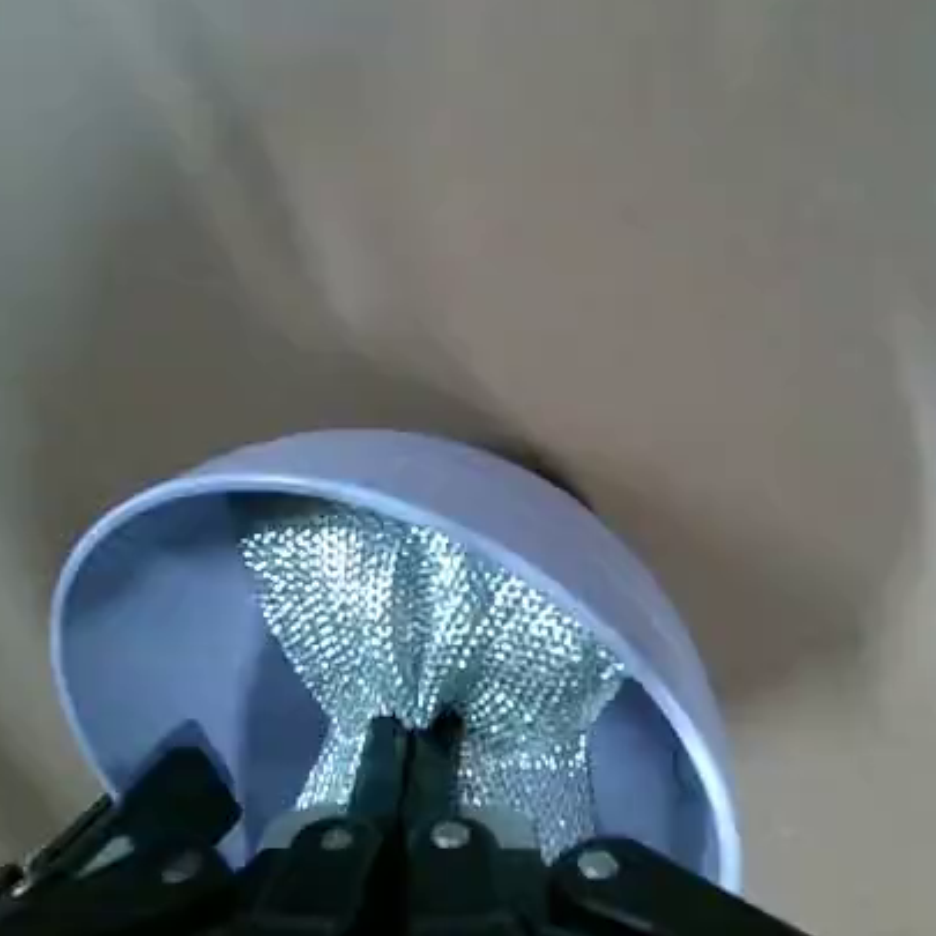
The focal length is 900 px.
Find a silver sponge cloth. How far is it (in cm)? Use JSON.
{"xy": [398, 625], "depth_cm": 15.8}
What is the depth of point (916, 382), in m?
0.152
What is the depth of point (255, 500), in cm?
17.4
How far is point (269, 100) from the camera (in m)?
0.167
